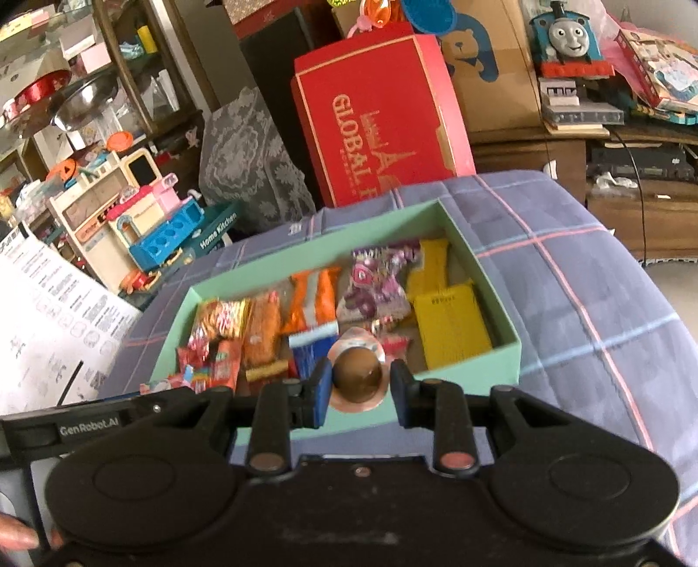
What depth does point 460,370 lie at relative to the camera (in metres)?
0.218

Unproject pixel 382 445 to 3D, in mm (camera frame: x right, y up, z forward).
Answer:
(18, -129, 246)

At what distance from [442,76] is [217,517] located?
2.366 ft

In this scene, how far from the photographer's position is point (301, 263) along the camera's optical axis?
0.435 metres

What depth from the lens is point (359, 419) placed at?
0.253m

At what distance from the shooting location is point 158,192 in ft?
2.994

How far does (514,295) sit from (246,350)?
0.966 feet

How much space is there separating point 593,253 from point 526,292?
11.6 centimetres

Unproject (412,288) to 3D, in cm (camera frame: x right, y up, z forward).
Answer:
(5.5, 0.0, 34.9)

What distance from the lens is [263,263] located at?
1.418 ft

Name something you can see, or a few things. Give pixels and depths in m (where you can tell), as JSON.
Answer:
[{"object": "checked tabletop", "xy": [589, 279], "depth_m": 0.289}, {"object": "green snack box", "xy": [477, 285]}, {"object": "brown jelly cup", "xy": [359, 376], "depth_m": 0.138}]

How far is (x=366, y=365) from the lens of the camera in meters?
0.140

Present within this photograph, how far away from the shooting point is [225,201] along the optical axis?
116.1cm

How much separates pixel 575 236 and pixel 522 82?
455mm

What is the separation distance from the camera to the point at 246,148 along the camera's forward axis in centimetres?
103.0

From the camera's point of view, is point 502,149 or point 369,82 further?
point 502,149

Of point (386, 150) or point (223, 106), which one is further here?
point (223, 106)
